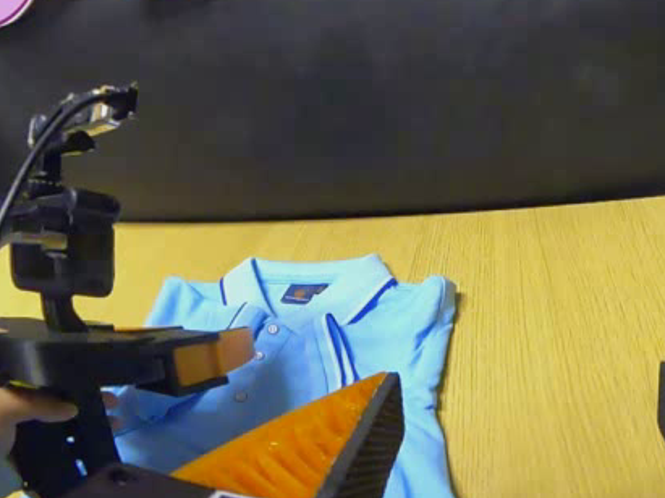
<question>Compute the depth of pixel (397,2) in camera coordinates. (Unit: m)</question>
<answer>0.433</answer>
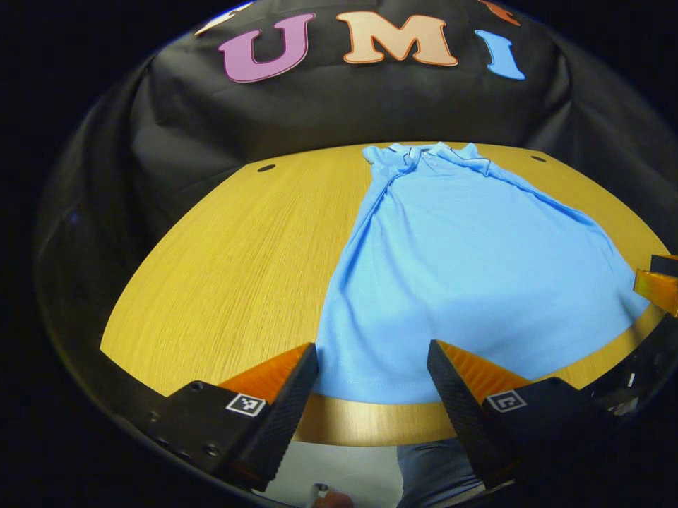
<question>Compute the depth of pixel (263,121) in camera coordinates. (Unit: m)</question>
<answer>0.553</answer>
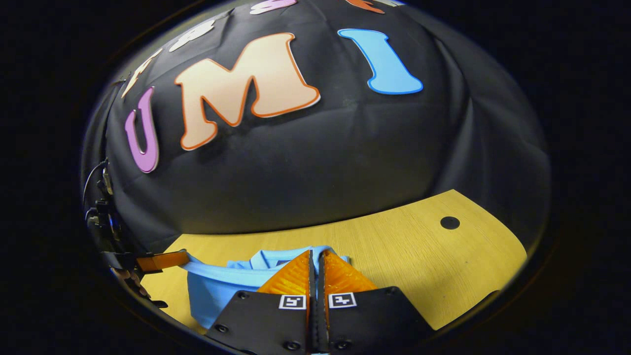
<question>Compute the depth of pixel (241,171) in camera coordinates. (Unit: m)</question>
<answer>0.351</answer>
